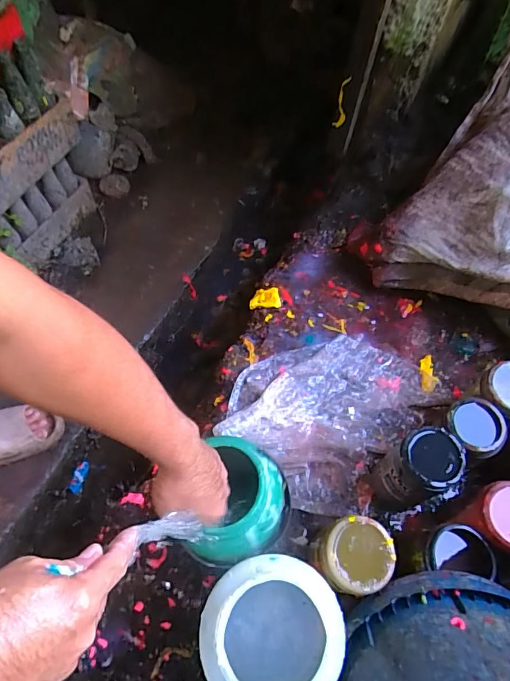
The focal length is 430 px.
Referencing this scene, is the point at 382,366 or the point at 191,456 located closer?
the point at 191,456

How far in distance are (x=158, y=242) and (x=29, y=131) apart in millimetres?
436

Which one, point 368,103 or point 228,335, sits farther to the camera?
point 228,335

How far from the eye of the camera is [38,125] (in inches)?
41.82

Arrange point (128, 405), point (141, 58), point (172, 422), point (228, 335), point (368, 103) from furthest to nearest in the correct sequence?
point (141, 58), point (228, 335), point (368, 103), point (172, 422), point (128, 405)

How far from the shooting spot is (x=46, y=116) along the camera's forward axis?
1072 mm

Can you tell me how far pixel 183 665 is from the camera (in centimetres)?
61.9

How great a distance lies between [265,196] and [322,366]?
3.027 ft

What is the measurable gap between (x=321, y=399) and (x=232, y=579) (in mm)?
402

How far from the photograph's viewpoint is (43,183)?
1207 millimetres

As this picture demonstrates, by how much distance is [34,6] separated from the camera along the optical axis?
4.108 feet

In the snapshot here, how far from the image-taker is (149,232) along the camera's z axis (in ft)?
4.55

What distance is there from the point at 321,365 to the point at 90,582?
0.60 metres

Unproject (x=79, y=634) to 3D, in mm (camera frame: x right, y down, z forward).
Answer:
(-121, 203, 293)

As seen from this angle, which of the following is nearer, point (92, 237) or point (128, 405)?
point (128, 405)

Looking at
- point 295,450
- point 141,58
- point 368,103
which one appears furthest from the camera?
point 141,58

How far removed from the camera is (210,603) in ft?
1.58

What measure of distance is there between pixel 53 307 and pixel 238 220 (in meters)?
1.22

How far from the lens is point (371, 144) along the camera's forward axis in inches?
43.51

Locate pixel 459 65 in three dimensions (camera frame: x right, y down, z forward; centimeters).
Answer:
(54.2, -72.4, 112.8)

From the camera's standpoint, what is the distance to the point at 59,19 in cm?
136.4

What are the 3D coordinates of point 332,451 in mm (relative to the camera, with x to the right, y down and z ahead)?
(140, 200, 753)

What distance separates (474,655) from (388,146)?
3.576 ft
